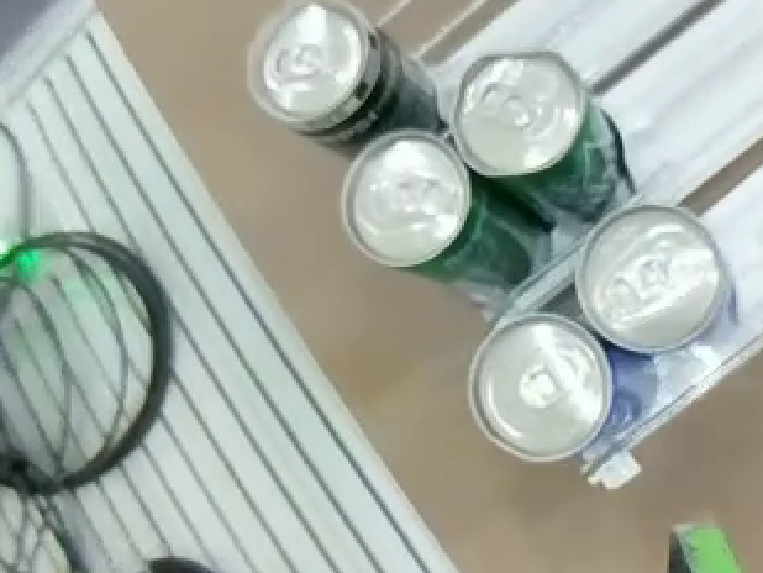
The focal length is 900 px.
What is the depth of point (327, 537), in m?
0.638
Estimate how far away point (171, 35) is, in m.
0.539
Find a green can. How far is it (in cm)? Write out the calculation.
Position in the image: (529, 127)
Edge pixels: (488, 176), (591, 99)
Size in pixels = sqrt((591 - 488)^2 + (176 - 99)^2) = 129 px
True size ≈ 4.6 cm
Distance = focal length * true size / size in pixels = 900 * 4.6 / 129 = 32.1 cm
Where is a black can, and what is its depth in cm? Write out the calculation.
Position in the image: (332, 77)
Edge pixels: (304, 132), (385, 36)
Size in pixels = sqrt((385 - 304)^2 + (132 - 36)^2) = 126 px
True size ≈ 5.0 cm
Distance = focal length * true size / size in pixels = 900 * 5.0 / 126 = 35.7 cm
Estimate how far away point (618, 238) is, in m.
0.305
